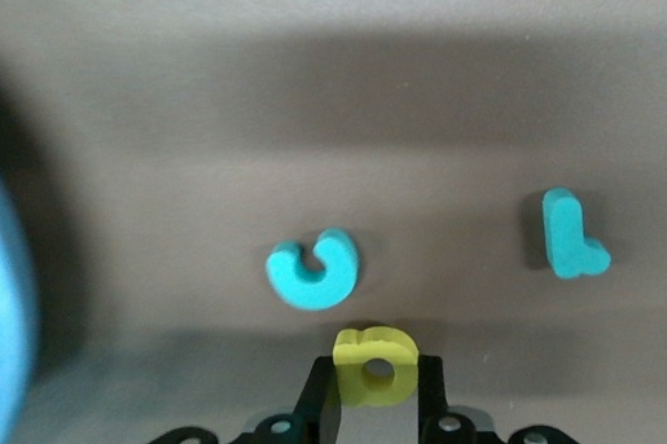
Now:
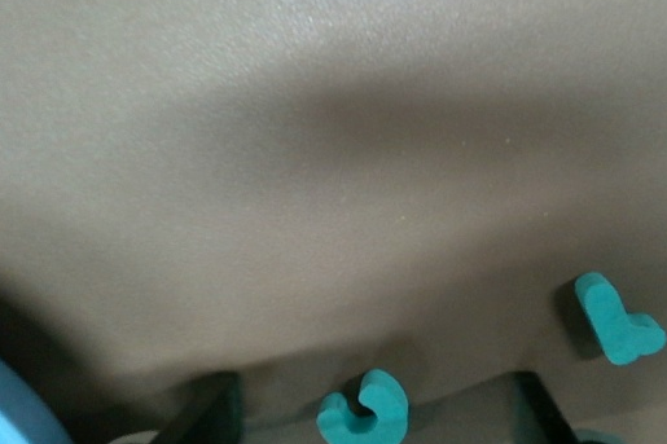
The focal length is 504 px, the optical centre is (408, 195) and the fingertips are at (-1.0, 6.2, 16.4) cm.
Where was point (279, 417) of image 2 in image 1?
[229, 253]
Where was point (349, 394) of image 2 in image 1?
[304, 245]
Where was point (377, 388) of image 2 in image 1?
[333, 245]
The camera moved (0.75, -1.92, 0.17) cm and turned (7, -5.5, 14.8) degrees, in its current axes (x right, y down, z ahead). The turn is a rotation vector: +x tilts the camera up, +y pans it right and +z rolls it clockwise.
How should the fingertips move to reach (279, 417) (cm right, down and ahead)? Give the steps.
Same point in image 1: (229, 253)
Lens distortion: small
Corrected for the turn = (229, 253) rotated by (-7, 5.5, -14.8) degrees = (306, 352)
Shift in y = 352 − 417 = -65 px
Pixels from centre = 352 − 195 = 157 px
Depth = (focal length × move down − pixels from centre × move ahead) ÷ shift = (504 × (-1.92) − 157 × 0.17) ÷ (-65) = (-967.68 − 26.69) ÷ (-65) = -994.37 ÷ (-65) = 15.3 cm
Right of the camera = (x − centre x) × depth ÷ focal length = (279 − 408) × 15.3 ÷ 504 = -3.9 cm
Down from the camera = (y − centre y) × depth ÷ focal length = (417 − 195) × 15.3 ÷ 504 = 6.7 cm
Offset = (right, down, depth) − fingertips = (-3.9, 6.7, 15.3) − (-1.0, 6.2, 16.4) = (-2.9, 0.5, -1.1) cm
If I closed now, would that point be between the fingertips? maybe
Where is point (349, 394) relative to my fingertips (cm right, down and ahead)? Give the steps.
Same point in image 1: (304, 245)
Lens distortion: small
Corrected for the turn = (304, 245) rotated by (-7, 5.5, -14.8) degrees = (376, 326)
Shift in y = 326 − 394 = -68 px
Pixels from centre = 326 − 195 = 131 px
Depth = (focal length × move down − pixels from centre × move ahead) ÷ shift = (504 × (-1.92) − 131 × 0.17) ÷ (-68) = (-967.68 − 22.27) ÷ (-68) = -989.95 ÷ (-68) = 14.6 cm
Right of the camera = (x − centre x) × depth ÷ focal length = (349 − 408) × 14.6 ÷ 504 = -1.7 cm
Down from the camera = (y − centre y) × depth ÷ focal length = (394 − 195) × 14.6 ÷ 504 = 5.8 cm
Offset = (right, down, depth) − fingertips = (-1.7, 5.8, 14.6) − (-1.0, 6.2, 16.4) = (-0.7, -0.4, -1.8) cm
If I closed now, would that point be between the fingertips? yes
